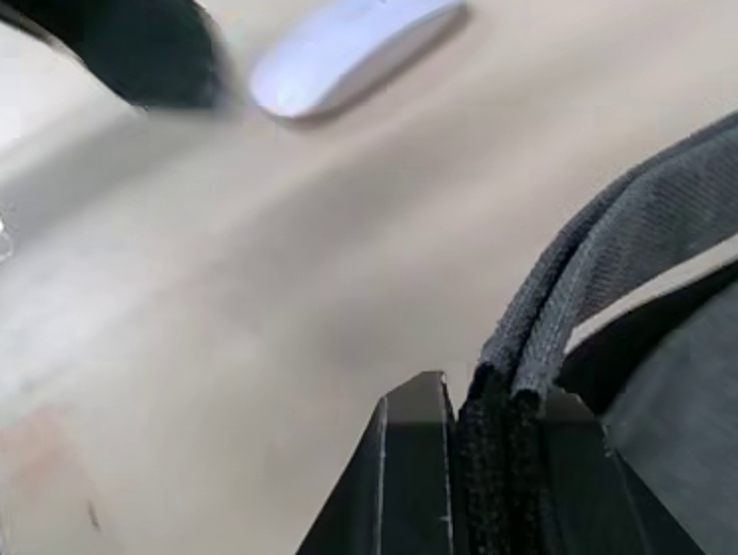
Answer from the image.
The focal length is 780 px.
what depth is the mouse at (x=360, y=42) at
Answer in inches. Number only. 14.1
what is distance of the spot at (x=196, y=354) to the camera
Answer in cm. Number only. 27.7
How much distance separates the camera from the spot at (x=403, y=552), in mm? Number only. 62
